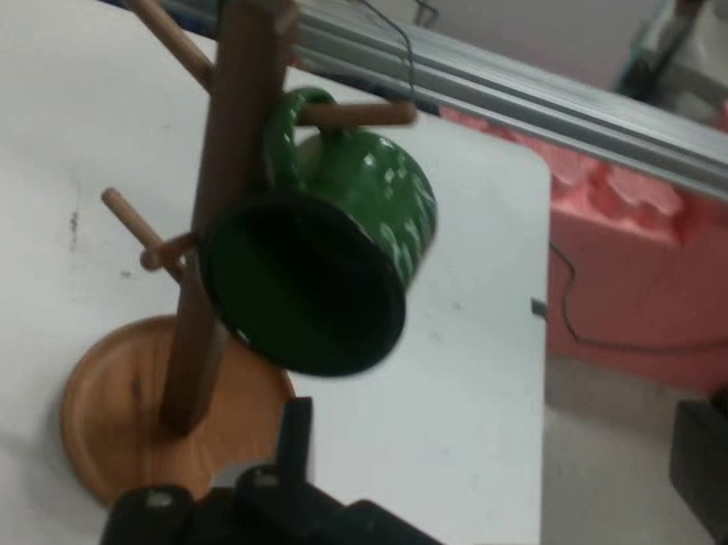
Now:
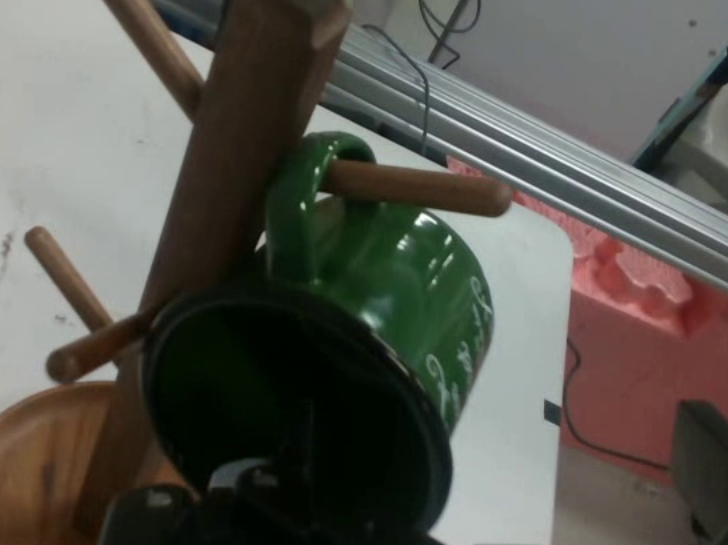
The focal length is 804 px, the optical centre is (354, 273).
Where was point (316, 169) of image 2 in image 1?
[293, 113]
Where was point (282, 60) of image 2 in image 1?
[259, 45]
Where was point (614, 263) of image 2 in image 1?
[606, 185]
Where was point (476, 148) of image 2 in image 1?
[460, 94]
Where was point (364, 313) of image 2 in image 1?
[340, 203]
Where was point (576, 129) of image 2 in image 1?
[557, 66]
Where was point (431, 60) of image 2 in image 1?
[416, 20]
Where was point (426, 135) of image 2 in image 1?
[413, 88]
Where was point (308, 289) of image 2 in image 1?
[301, 192]
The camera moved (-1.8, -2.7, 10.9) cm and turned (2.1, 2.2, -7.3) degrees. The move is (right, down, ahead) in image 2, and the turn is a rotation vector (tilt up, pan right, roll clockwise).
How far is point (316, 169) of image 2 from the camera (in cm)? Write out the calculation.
In image 1: (293, 113)
Lens distortion: small
Without the rotation = (293, 113) rotated by (-2.1, -2.2, 7.3) degrees = (281, 135)
Parallax in x = 281 - 316 = -35 px
Pixels from centre = 281 - 354 = -73 px
Depth = (focal length * move right - pixels from centre * move ahead) / parallax = (804 * (-1.8) - (-73) * 10.9) / (-35) = (-1447.2 - (-795.7)) / (-35) = -651.5 / (-35) = 18.6 cm
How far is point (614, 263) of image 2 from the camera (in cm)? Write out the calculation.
In image 1: (606, 185)
Lens distortion: small
Without the rotation = (606, 185) rotated by (-2.1, -2.2, 7.3) degrees = (579, 246)
Parallax in x = 579 - 614 = -35 px
Pixels from centre = 579 - 354 = 225 px
Depth = (focal length * move right - pixels from centre * move ahead) / parallax = (804 * (-1.8) - 225 * 10.9) / (-35) = (-1447.2 - 2452.5) / (-35) = -3899.7 / (-35) = 111.4 cm
